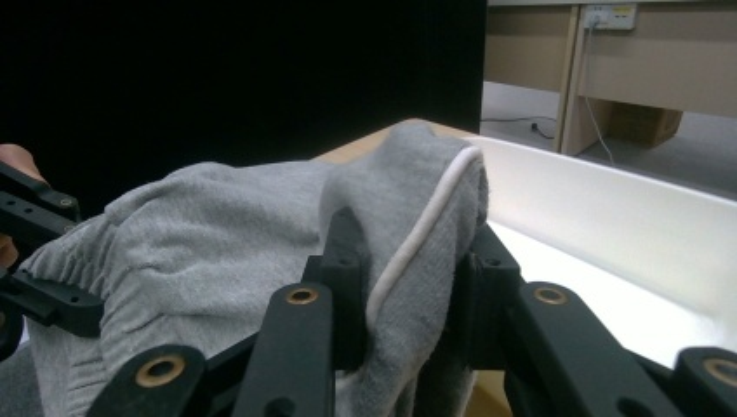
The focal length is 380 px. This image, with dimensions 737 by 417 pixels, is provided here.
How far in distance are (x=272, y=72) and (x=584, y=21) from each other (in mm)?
1244

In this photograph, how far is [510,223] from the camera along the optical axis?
416mm

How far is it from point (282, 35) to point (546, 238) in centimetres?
97.7

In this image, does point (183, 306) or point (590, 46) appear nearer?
point (183, 306)

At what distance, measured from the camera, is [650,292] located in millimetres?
324

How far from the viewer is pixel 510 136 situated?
2110mm

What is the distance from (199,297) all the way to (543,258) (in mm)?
340

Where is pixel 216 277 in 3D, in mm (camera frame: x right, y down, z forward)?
(-53, 24, 131)

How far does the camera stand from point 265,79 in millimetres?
1093

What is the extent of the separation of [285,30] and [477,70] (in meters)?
0.830

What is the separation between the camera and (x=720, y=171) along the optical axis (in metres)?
1.576

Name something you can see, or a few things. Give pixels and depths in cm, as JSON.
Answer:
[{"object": "white drawstring", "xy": [418, 235], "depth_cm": 8.0}, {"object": "bin", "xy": [609, 216], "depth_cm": 33.6}]

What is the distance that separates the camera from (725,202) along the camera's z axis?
0.266m

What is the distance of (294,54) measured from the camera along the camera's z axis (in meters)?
1.129

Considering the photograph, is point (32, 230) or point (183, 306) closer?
point (183, 306)

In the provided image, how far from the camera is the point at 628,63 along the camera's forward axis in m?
1.437

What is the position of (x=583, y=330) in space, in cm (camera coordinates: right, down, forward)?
(3.5, 2.0, 6.1)

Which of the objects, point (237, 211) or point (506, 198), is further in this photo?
point (506, 198)
